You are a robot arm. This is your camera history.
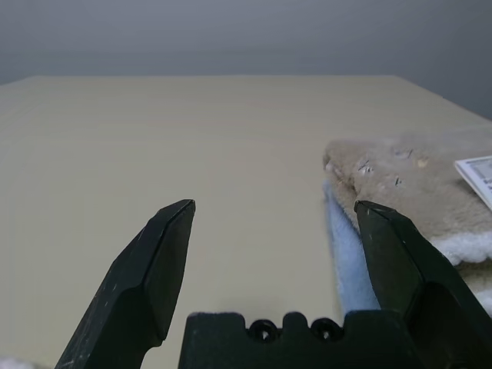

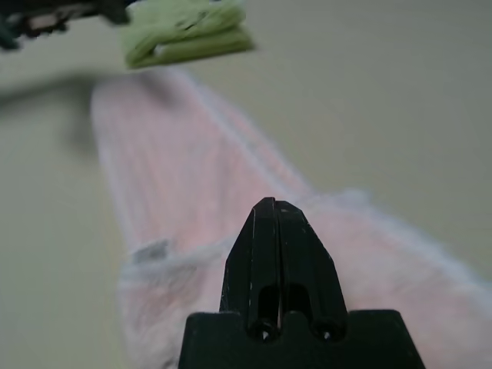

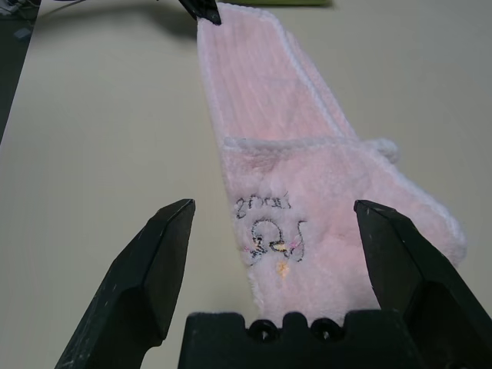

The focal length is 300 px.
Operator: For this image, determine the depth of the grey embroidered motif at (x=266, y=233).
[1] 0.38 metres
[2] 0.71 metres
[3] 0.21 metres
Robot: [3] 0.21 metres
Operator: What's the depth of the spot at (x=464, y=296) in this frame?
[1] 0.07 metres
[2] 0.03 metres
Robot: [1] 0.07 metres
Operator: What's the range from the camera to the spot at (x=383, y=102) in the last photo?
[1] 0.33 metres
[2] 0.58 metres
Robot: [1] 0.33 metres
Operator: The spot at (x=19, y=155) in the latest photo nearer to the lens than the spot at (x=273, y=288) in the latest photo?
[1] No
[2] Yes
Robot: [1] No
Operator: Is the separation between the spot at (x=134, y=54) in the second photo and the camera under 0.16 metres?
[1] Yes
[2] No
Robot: [2] No
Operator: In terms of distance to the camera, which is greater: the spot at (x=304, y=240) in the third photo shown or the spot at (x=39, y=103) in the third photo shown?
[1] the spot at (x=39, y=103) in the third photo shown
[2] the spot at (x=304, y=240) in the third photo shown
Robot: [1] the spot at (x=39, y=103) in the third photo shown
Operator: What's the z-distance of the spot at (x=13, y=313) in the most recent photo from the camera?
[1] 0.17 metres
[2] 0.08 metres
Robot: [1] 0.17 metres
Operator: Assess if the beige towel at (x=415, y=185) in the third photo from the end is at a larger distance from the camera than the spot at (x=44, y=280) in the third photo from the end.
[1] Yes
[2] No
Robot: [2] No
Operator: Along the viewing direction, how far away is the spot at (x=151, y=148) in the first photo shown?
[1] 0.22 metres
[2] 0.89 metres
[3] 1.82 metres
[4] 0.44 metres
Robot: [4] 0.44 metres
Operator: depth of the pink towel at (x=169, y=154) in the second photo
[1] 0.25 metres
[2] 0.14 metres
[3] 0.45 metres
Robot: [1] 0.25 metres
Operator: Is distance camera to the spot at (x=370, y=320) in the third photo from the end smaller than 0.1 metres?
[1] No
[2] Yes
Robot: [2] Yes
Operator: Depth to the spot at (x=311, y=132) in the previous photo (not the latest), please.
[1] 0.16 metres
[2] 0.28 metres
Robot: [2] 0.28 metres
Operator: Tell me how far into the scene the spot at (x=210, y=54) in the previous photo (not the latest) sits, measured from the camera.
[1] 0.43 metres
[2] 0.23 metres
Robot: [1] 0.43 metres
